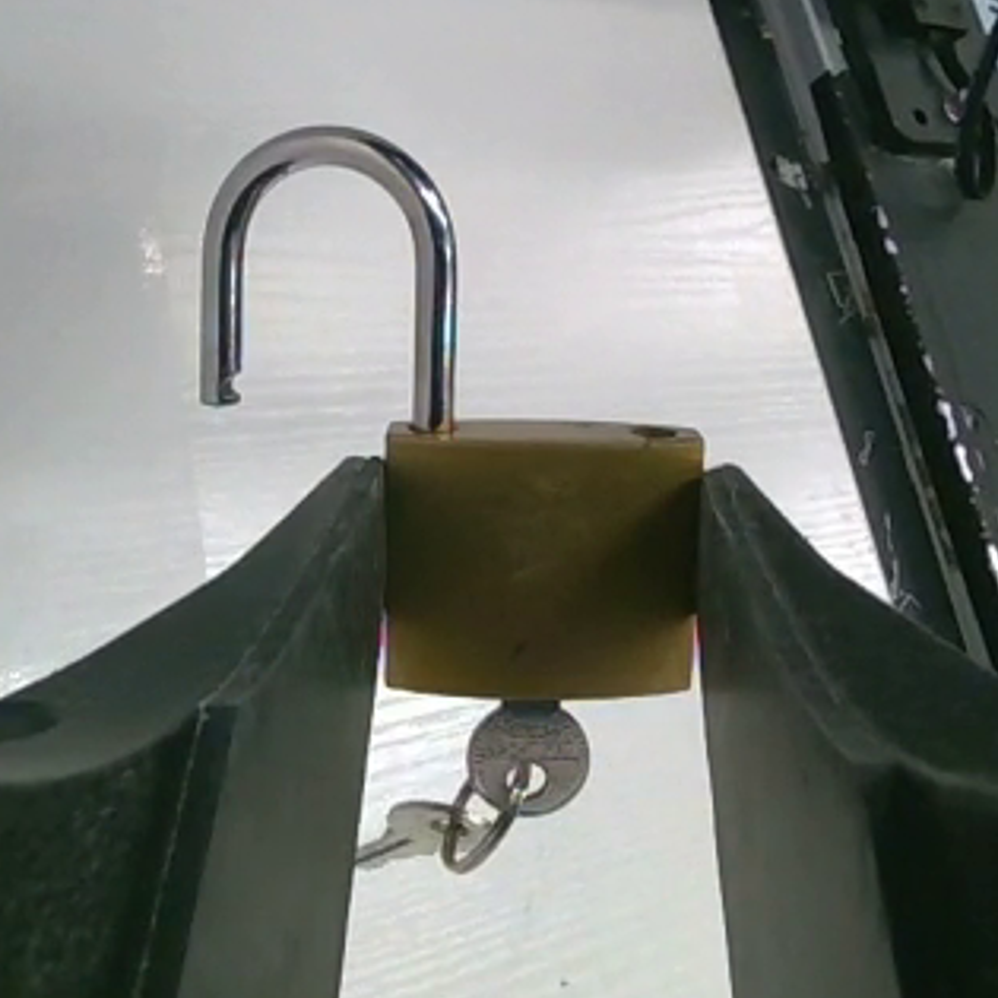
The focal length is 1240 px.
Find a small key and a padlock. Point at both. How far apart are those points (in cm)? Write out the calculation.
Small key: pixel (537, 736), depth ~ 14.9 cm
Padlock: pixel (537, 537), depth ~ 14.1 cm
Gap across the image ~ 2.6 cm
Depth gap = 14.9 - 14.1 = 0.8 cm
Distance = sqrt(gap across the image**2 + depth gap**2) = sqrt(2.6**2 + 0.8**2) = 2.7 cm
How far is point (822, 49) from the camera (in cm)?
43.0
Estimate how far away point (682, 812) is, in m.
0.30
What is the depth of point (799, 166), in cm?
43.2
